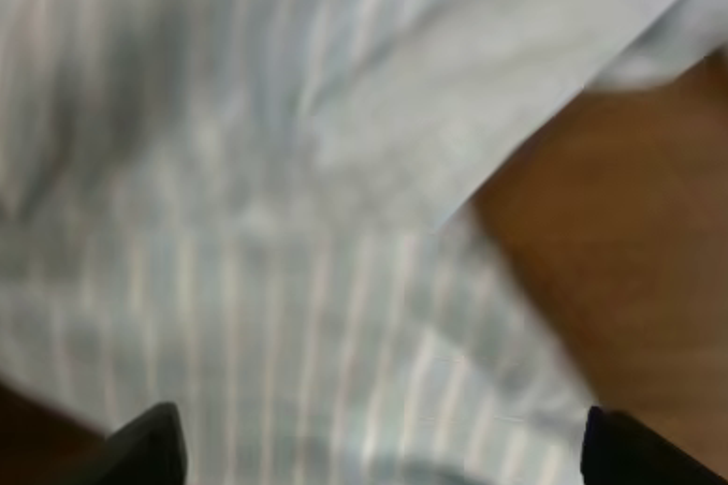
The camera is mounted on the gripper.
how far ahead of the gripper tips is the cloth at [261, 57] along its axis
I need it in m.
The axial distance from the jaws to the cloth at [261, 57] is 0.076 m.

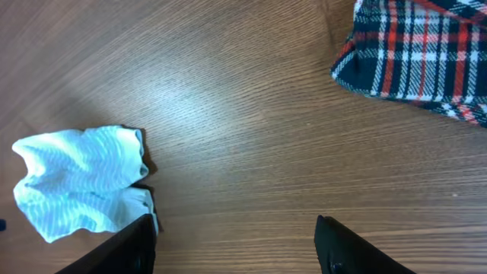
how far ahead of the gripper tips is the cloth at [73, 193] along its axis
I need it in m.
The axial distance from the jaws to the cloth at [73, 193] is 0.216 m.

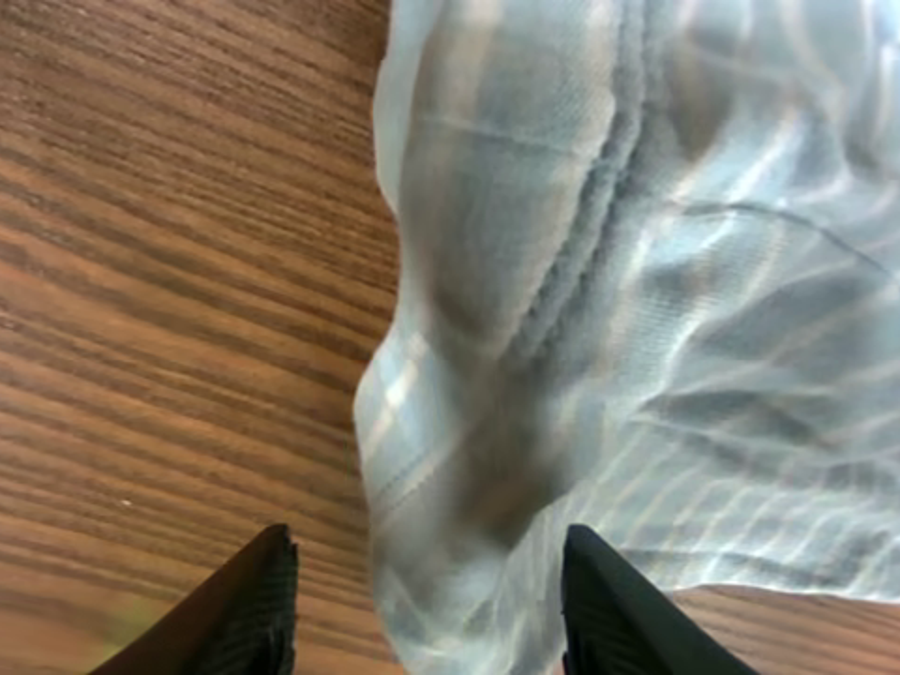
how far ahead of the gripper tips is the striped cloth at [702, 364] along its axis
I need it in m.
The axial distance from the jaws to the striped cloth at [702, 364] is 0.029 m.

